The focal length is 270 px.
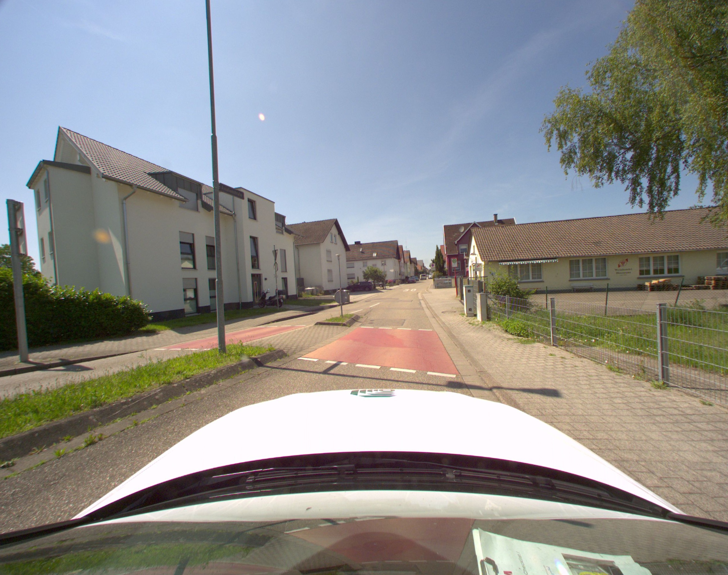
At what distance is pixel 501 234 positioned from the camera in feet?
86.7

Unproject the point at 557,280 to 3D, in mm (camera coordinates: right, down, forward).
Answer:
(15453, -464, 22351)

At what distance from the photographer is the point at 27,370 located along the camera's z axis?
20.6ft

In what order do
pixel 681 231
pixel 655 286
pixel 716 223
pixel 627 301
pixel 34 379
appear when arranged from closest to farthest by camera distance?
pixel 34 379 < pixel 716 223 < pixel 627 301 < pixel 655 286 < pixel 681 231

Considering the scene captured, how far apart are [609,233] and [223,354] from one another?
30.0 meters

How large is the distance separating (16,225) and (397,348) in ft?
32.2

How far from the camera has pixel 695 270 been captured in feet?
66.2

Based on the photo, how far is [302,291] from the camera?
36.0m

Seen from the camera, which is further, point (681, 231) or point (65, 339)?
point (681, 231)

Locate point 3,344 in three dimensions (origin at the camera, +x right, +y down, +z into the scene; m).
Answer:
(-10.88, 1.72, 8.10)

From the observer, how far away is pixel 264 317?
1507cm

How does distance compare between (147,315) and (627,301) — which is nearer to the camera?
(147,315)

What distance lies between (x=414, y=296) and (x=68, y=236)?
2470cm

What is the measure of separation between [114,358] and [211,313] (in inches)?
446

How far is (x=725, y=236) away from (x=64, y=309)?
2107 cm

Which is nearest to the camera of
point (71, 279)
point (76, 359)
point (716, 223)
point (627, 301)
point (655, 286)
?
point (76, 359)

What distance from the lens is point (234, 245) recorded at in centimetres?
1964

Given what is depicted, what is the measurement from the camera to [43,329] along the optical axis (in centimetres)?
858

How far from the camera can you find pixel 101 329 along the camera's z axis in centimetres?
969

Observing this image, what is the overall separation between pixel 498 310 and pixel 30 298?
15.0m

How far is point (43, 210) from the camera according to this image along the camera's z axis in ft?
50.6

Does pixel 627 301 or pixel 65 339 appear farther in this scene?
pixel 627 301

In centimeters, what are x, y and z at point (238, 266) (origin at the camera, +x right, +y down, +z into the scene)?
(-936, -136, 1957)
